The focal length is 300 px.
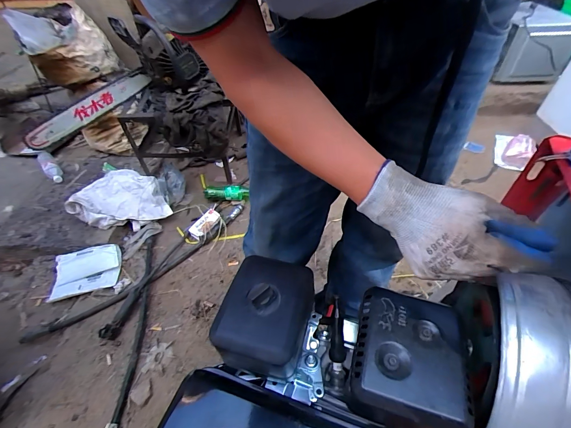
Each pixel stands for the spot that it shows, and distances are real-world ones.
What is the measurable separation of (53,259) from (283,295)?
4.048 feet

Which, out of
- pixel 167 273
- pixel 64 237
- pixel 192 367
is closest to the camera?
pixel 192 367

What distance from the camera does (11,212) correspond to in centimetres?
128.0

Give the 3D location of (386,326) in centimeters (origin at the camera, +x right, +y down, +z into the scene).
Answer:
(10.9, 12.2, 32.3)

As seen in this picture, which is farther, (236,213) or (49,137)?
(236,213)

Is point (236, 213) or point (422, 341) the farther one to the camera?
point (236, 213)

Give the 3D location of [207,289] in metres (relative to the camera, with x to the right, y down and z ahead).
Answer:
(-0.275, 0.265, 1.053)

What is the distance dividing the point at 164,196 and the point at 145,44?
1.796 ft

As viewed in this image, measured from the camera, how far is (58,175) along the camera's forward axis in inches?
52.21

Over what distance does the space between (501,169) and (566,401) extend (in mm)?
1318

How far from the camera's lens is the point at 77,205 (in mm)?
1089

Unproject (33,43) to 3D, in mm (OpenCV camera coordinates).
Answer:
(-913, -616, 1087)

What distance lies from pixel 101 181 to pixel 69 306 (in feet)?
1.54

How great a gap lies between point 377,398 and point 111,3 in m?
1.67

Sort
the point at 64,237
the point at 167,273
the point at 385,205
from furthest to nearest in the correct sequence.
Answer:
the point at 64,237 → the point at 167,273 → the point at 385,205

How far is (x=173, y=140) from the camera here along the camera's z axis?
1.08 meters

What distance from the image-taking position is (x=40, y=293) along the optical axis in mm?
1211

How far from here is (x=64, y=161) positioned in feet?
4.77

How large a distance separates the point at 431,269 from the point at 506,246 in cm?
5.9

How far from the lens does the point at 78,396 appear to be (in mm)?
860

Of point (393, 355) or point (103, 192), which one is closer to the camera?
point (393, 355)

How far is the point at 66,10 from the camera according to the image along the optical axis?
49.84 inches

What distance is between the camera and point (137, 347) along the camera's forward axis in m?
0.92
